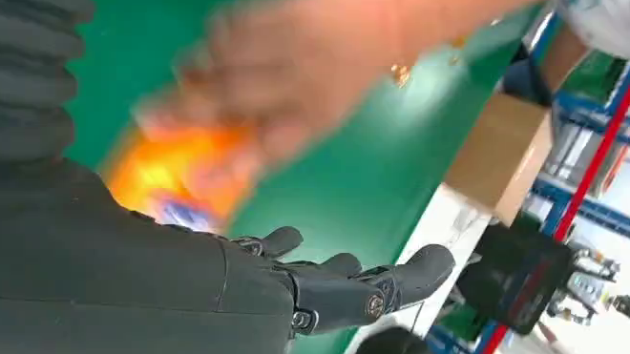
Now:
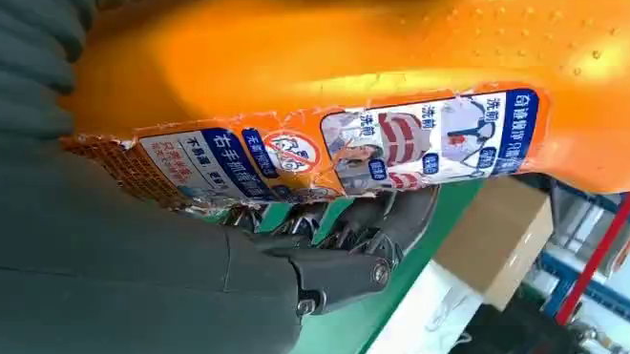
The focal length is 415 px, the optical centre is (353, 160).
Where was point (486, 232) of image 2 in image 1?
[491, 151]
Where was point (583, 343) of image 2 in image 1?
[578, 262]
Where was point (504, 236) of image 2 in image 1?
[508, 152]
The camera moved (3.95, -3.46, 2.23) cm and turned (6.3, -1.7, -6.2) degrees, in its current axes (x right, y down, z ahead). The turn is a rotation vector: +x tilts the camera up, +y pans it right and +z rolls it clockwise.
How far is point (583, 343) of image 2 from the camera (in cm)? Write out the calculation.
In image 1: (578, 262)
Lens distortion: small
Without the rotation = (578, 262) rotated by (-6.3, 1.7, 6.2) degrees = (587, 340)
Parallax in x = 587 - 583 = 4 px, too small to triangulate
Depth: about 377.2 cm
